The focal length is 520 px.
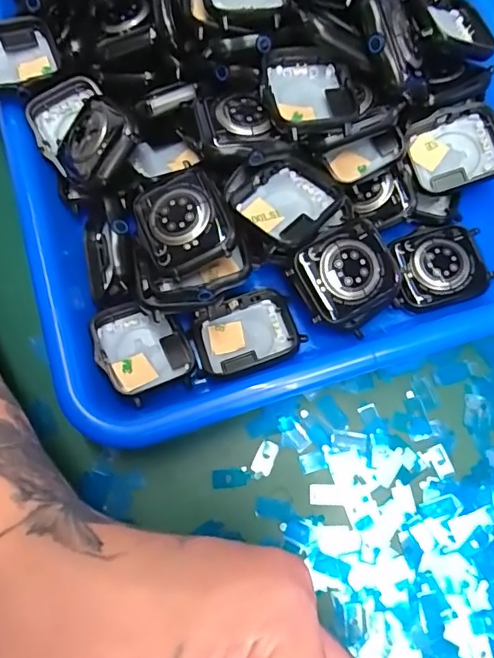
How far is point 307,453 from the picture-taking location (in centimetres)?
22.6

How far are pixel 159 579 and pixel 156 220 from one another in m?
0.136

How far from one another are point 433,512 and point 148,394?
130 millimetres

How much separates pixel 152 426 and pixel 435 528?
12.5 cm

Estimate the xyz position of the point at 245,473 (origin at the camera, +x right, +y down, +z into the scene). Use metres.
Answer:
(0.000, 0.063, 0.225)

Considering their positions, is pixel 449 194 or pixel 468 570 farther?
pixel 449 194

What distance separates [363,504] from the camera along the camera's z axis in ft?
0.716

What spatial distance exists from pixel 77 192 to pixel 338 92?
0.128 meters

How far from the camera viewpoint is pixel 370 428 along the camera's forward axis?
8.97 inches

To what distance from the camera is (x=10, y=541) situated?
0.144 metres

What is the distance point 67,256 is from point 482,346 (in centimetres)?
20.3

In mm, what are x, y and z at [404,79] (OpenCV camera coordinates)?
(69, -108, 224)

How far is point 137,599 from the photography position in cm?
13.2

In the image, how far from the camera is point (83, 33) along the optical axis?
25.9cm

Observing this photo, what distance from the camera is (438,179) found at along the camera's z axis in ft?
0.796

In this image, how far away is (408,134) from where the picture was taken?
0.243 metres

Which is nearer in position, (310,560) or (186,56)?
(310,560)

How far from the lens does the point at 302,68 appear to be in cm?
23.0

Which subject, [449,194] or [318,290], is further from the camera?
[449,194]

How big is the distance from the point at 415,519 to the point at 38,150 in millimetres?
237

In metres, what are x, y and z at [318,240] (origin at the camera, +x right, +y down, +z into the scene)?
(0.030, -0.037, 0.216)
